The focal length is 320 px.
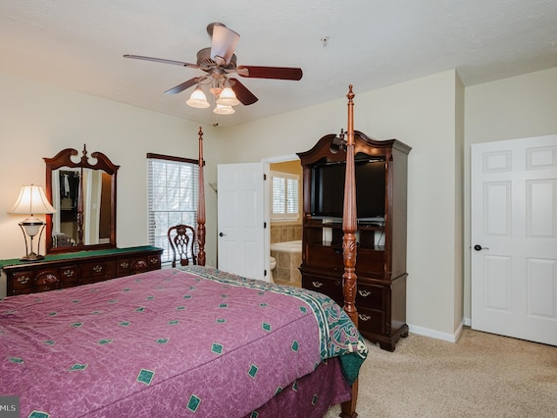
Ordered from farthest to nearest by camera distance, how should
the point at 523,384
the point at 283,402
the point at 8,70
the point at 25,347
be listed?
the point at 8,70, the point at 523,384, the point at 283,402, the point at 25,347

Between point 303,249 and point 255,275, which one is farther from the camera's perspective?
point 255,275

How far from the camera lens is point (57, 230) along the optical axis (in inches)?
139

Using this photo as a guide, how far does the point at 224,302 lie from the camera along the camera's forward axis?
5.79 feet

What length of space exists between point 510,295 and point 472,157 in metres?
1.52

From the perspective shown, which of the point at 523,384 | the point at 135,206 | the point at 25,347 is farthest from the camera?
the point at 135,206

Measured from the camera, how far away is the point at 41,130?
343cm

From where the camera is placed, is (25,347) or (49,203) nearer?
(25,347)

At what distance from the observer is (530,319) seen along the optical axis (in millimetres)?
3326

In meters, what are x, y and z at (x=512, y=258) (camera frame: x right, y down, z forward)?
(2.44, 0.52, 3.44)

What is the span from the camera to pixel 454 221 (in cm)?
333

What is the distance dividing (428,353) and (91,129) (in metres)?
4.45

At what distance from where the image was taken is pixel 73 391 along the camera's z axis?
921 millimetres

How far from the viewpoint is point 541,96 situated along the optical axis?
3.37 meters

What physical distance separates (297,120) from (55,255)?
11.3ft

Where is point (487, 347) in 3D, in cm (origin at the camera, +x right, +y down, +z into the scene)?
(202, 134, 317)

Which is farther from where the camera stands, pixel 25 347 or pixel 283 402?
pixel 283 402

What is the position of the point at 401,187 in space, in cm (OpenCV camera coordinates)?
(130, -22, 342)

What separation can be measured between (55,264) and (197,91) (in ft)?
7.45

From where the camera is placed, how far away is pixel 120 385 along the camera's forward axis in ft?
3.27

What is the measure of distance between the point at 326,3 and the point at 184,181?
3.40m

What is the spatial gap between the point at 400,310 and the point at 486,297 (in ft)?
3.31

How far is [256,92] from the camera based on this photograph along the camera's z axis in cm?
385
